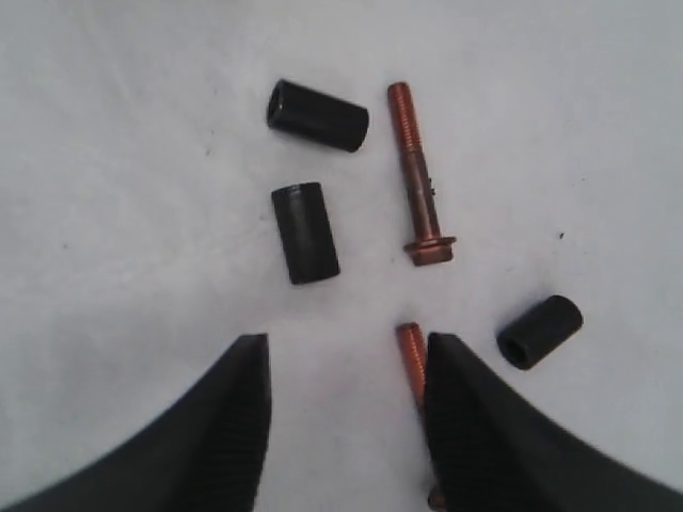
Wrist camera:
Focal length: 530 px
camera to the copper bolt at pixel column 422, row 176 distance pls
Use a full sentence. The copper bolt at pixel column 422, row 176 lies at roughly 19.4 cm from the camera.
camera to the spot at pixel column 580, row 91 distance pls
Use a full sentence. The spot at pixel column 580, row 91 lies at roughly 24.3 cm from the camera.
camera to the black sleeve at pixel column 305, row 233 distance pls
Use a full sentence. The black sleeve at pixel column 305, row 233 lies at roughly 17.0 cm from the camera.
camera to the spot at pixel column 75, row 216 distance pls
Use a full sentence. The spot at pixel column 75, row 216 lies at roughly 15.5 cm from the camera.
